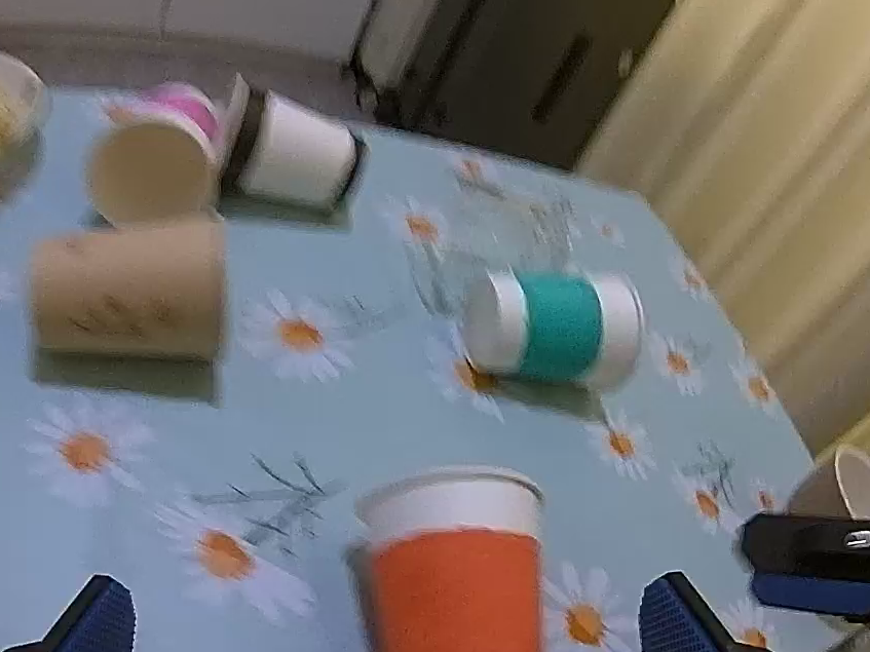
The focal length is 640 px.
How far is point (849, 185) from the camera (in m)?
0.80
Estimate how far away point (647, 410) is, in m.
0.41
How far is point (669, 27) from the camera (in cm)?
106.0
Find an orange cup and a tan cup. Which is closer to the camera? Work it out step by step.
Orange cup: at (453, 541), depth ~ 21.6 cm
Tan cup: at (145, 291), depth ~ 24.8 cm
Comparison: 21.6 < 24.8
Closer: orange cup
